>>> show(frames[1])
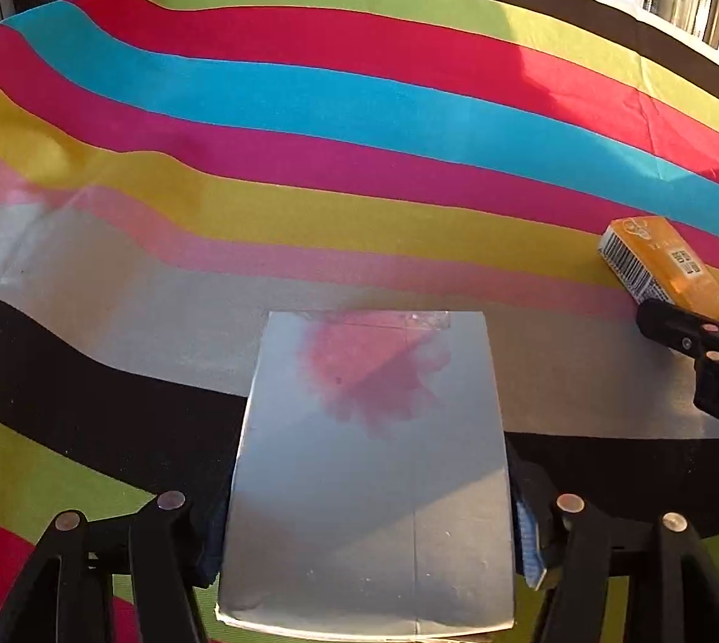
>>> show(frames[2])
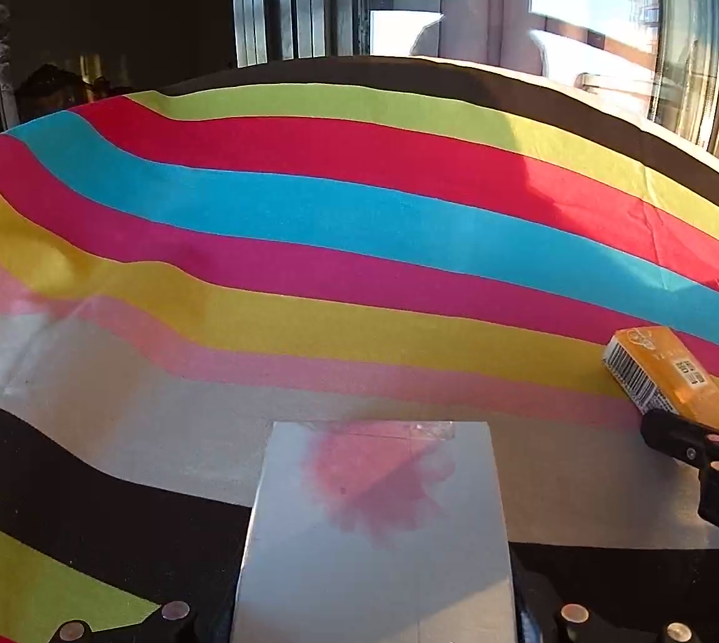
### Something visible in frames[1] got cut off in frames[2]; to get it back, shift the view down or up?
down

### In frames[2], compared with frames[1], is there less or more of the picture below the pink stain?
less

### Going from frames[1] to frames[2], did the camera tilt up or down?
up

